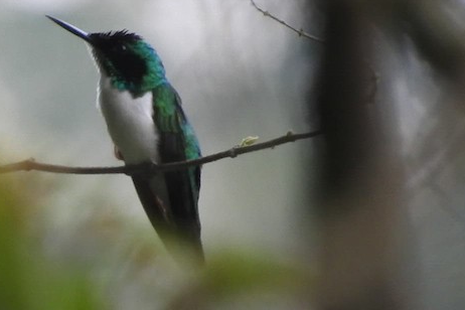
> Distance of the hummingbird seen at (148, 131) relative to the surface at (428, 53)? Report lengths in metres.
0.231 m
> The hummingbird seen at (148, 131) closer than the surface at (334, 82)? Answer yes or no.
No
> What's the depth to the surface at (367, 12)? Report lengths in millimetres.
236 mm
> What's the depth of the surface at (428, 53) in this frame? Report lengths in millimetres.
241 mm
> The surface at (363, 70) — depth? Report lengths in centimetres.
23.9 cm
